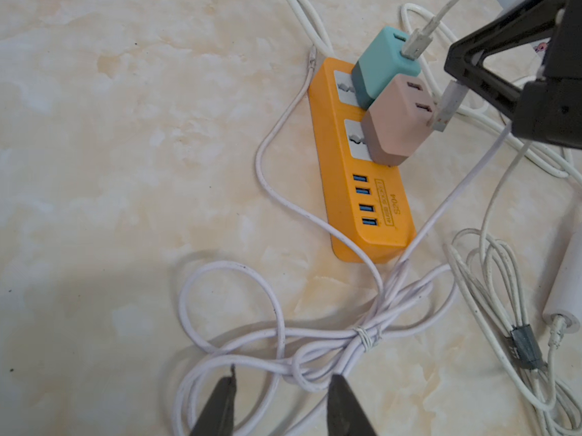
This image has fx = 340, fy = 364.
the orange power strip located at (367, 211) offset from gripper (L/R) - Right: 2 inches
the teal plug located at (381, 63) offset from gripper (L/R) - Right: 3 inches
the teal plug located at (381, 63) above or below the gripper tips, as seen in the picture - Above
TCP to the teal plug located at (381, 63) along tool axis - 8 inches
